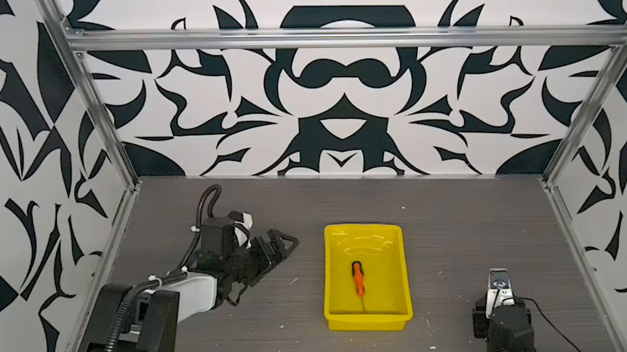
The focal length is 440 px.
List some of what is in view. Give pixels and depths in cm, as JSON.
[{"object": "orange handled screwdriver", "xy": [357, 266], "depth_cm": 102.4}, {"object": "yellow plastic bin", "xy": [380, 249], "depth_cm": 108.1}]
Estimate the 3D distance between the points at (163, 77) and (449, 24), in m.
0.659
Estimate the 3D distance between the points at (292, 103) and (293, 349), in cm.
59.2
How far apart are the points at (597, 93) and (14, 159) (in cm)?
125.2
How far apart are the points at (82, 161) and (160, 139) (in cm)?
20.4
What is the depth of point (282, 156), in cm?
123.4
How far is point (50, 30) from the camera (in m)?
0.924
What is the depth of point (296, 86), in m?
1.069
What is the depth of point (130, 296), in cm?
55.2
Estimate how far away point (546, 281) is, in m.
1.100
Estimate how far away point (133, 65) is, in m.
1.023
